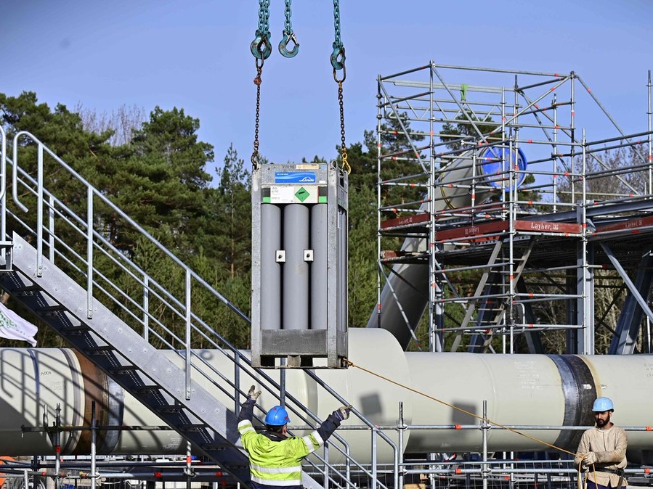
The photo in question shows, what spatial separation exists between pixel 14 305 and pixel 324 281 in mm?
33577

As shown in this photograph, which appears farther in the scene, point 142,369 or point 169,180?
point 169,180

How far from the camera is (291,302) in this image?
450 inches

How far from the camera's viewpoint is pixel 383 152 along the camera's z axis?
57.6m

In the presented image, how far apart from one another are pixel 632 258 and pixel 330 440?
1372cm

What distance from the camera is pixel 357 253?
45149 millimetres

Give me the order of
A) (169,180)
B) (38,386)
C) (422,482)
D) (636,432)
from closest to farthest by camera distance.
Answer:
(38,386)
(636,432)
(422,482)
(169,180)

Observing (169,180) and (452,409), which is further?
(169,180)

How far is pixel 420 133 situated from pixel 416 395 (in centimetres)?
1235

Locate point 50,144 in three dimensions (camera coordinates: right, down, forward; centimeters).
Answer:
(-1088, -394, 4793)

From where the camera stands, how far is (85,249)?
1639 inches

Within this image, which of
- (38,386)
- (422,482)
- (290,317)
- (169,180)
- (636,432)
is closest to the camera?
(290,317)

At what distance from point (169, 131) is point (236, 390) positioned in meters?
46.1

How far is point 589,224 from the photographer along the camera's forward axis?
77.5ft

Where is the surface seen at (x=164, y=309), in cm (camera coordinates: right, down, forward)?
(-536, 215, 4023)

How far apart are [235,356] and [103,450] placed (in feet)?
8.43

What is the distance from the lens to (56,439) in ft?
45.4

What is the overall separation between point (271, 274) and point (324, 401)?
343 cm

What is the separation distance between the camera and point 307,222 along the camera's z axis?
11549mm

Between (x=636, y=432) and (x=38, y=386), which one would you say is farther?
(x=636, y=432)

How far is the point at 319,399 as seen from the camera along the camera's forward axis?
14.4 meters

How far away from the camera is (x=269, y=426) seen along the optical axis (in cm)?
1154

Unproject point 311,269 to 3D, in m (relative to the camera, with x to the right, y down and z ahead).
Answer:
(-0.14, 0.24, 11.45)
